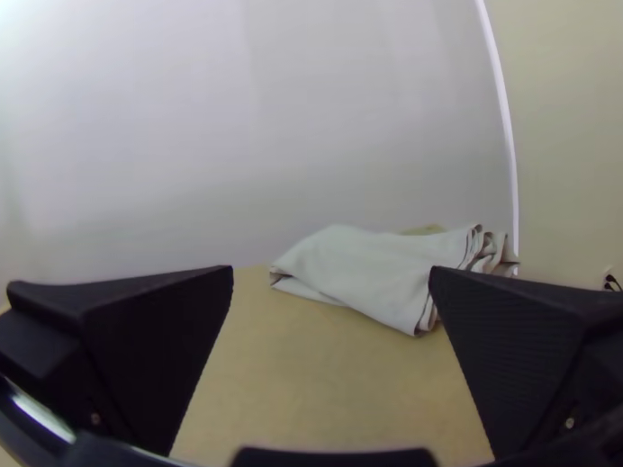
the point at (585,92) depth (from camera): 38 centimetres.
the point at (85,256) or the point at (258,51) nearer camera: The point at (258,51).
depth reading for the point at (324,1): 50 centimetres.
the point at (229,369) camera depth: 30 centimetres.
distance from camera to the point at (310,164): 61 centimetres.
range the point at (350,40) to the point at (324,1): 10 centimetres.
